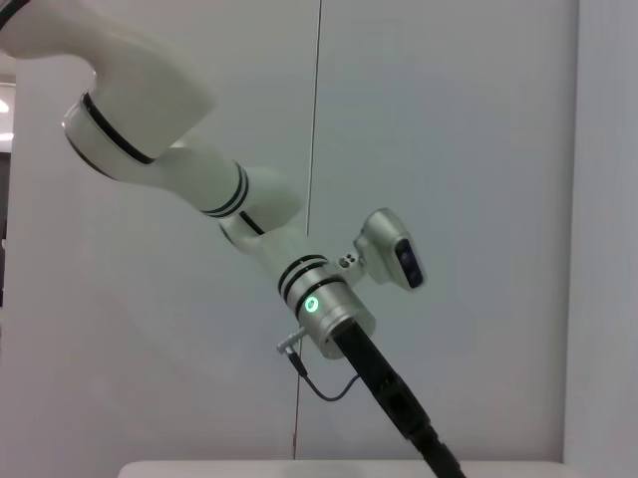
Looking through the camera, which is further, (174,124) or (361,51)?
(361,51)

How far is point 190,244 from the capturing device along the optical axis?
80.0 centimetres

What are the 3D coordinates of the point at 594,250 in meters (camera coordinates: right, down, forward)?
(0.368, 0.014, 0.833)

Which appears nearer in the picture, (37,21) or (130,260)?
(37,21)

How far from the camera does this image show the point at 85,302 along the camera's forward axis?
783mm

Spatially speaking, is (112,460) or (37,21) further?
(112,460)

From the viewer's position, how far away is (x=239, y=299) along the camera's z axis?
808 mm

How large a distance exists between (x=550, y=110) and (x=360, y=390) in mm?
483

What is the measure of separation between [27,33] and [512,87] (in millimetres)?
663

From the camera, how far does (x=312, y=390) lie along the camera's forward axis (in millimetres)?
821

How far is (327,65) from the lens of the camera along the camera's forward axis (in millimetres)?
826

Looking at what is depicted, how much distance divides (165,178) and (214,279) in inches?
12.51

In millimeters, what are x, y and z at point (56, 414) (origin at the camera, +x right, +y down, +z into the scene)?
(-344, 223, 779)

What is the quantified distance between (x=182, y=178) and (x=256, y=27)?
15.08 inches

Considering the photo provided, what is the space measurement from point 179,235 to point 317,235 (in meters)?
0.183

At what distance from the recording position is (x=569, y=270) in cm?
87.9

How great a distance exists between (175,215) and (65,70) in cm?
23.1

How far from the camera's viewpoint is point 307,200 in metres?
0.820

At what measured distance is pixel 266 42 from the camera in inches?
32.09

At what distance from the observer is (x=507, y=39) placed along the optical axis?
862 mm

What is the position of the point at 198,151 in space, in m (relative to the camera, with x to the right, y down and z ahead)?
(-0.108, -0.075, 0.513)
